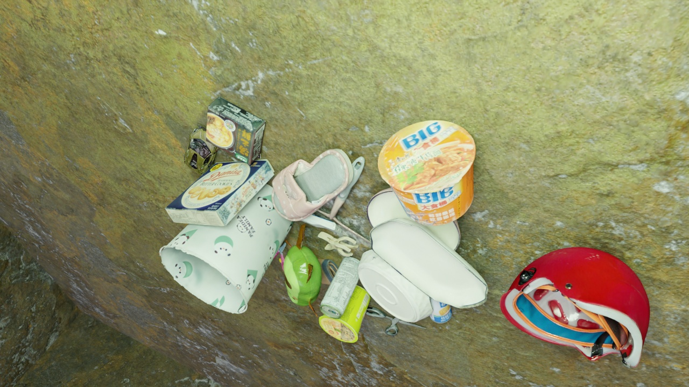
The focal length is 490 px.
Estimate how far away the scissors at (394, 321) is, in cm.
133.8
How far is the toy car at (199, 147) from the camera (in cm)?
115.3
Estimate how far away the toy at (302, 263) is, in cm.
119.5
